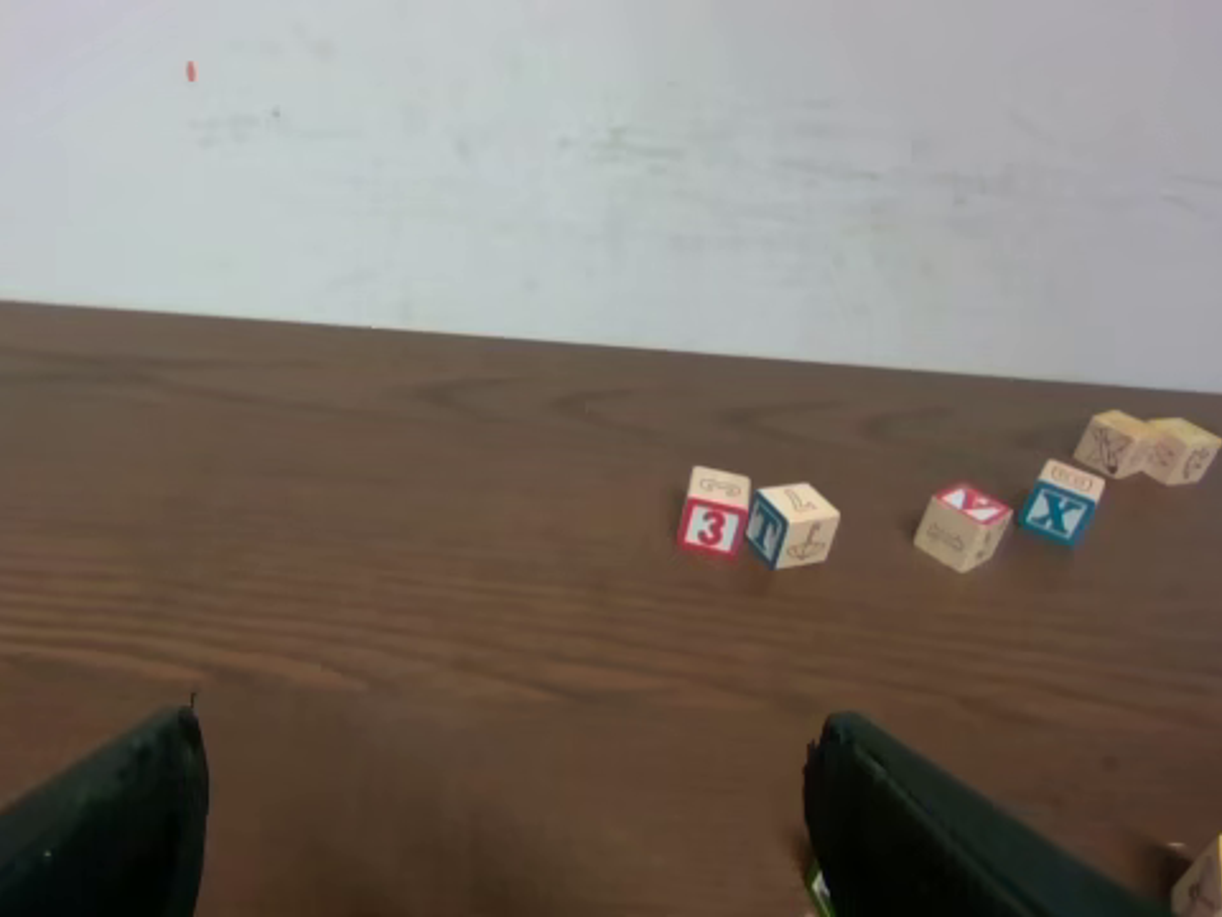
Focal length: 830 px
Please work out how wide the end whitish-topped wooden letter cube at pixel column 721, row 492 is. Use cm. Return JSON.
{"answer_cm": 2.9}

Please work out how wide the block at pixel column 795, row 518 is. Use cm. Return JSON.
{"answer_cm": 4.0}

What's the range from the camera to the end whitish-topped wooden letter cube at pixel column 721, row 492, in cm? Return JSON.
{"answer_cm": 39.7}

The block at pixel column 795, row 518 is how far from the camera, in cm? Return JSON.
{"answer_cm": 38.7}

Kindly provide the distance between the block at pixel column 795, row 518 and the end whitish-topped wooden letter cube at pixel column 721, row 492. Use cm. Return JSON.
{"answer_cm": 3.6}

